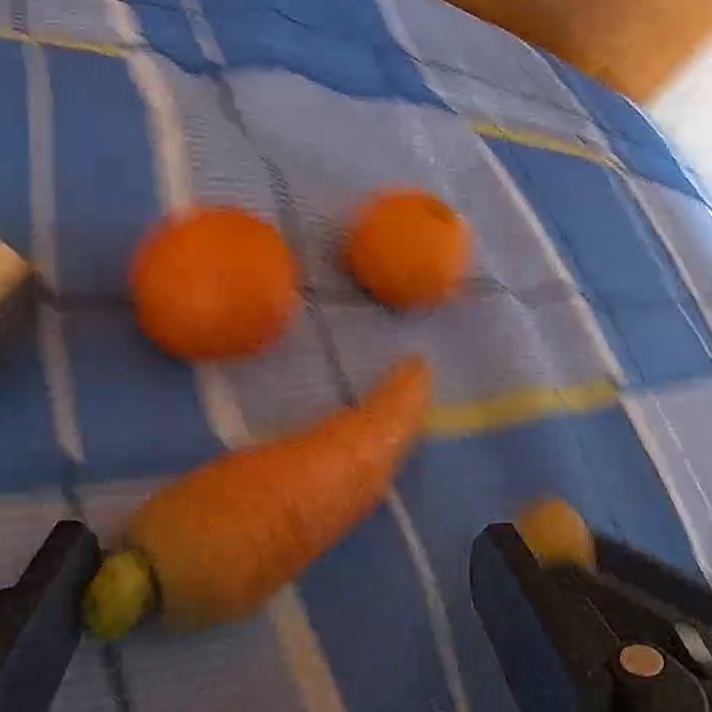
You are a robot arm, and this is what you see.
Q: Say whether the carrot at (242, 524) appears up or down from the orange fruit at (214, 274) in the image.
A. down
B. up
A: A. down
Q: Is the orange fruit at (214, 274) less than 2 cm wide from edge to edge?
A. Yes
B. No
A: B. No
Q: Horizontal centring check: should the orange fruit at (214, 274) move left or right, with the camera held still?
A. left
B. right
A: B. right
